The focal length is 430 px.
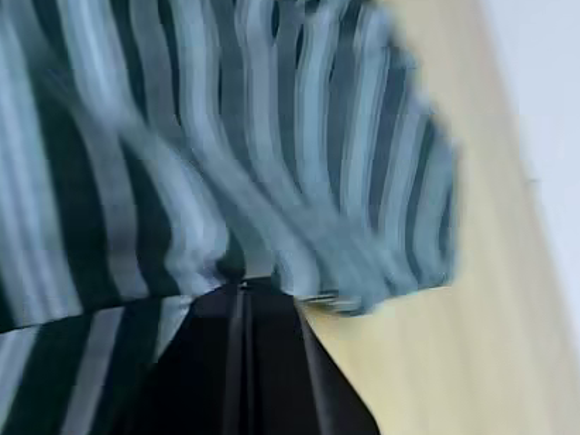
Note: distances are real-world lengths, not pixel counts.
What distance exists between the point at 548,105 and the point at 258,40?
0.49 m

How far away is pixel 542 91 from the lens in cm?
58.9

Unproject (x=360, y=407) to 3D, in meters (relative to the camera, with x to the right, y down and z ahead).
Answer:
(0.010, 0.028, 0.063)

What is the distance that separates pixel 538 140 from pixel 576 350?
0.26 metres

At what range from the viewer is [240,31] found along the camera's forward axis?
22.0 cm

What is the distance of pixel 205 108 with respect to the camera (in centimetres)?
19.1

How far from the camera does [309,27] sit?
26.4 cm

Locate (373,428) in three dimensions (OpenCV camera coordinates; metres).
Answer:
(0.012, 0.030, 0.060)

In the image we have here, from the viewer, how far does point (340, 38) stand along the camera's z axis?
28.3 centimetres

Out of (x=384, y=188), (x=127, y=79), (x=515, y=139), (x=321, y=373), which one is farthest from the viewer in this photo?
(x=515, y=139)

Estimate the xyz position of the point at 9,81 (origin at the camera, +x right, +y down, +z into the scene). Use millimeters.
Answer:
(-85, -41, 126)

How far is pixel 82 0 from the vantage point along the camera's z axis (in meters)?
0.16

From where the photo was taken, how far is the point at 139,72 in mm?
170

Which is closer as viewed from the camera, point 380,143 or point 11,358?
point 11,358

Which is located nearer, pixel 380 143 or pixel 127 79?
pixel 127 79

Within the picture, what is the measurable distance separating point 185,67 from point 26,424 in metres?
0.15

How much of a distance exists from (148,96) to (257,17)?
9.1 centimetres

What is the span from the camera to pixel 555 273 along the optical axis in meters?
0.55

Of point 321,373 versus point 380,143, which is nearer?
point 321,373

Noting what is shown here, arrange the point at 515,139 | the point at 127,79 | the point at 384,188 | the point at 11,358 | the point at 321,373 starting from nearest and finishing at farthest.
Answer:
the point at 321,373 → the point at 11,358 → the point at 127,79 → the point at 384,188 → the point at 515,139

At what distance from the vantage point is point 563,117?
1.874 feet

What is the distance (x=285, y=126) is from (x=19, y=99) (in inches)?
5.14

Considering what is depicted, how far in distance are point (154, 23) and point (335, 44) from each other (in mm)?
130
